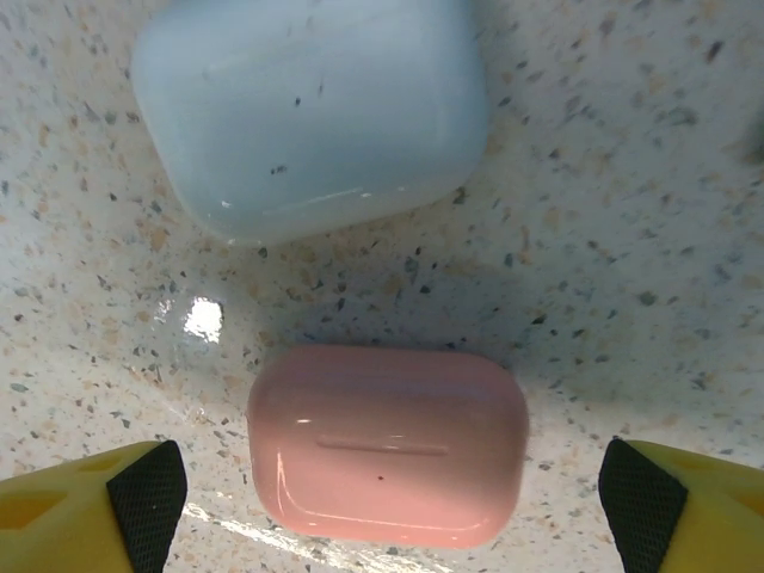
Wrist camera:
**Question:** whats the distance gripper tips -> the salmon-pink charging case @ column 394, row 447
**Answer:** about 0.004 meters

